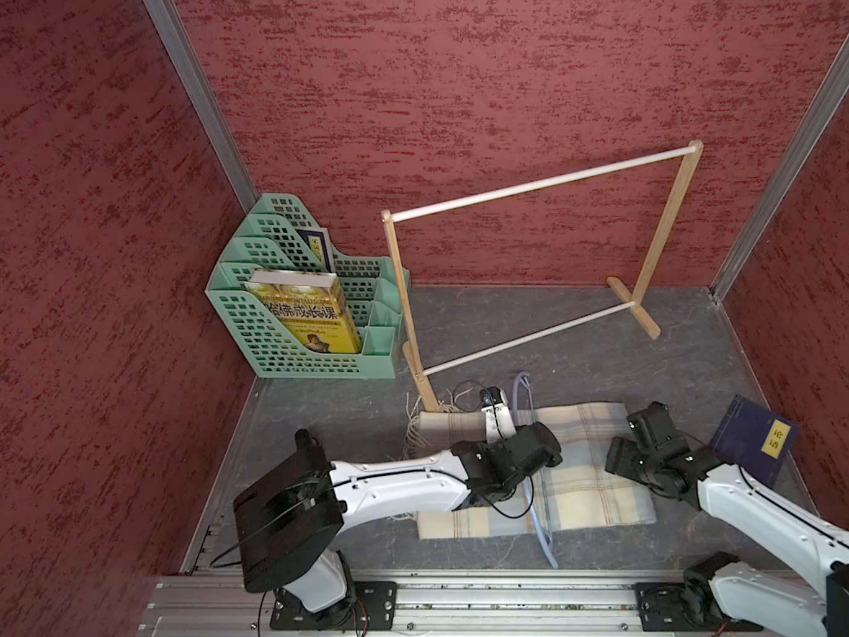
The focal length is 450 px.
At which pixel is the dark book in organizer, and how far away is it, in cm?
(319, 238), 110.2 cm
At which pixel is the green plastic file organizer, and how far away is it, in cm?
(296, 307), 90.1 cm
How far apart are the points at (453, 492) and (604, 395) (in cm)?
57.2
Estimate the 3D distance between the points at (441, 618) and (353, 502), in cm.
42.7
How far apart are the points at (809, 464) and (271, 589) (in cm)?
101.3
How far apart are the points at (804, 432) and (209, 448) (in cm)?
123.5
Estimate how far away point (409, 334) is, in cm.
90.1
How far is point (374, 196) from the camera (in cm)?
105.2
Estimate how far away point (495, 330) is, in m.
1.142
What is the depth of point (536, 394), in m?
1.027
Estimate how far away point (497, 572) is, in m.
0.802
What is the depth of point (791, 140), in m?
0.941
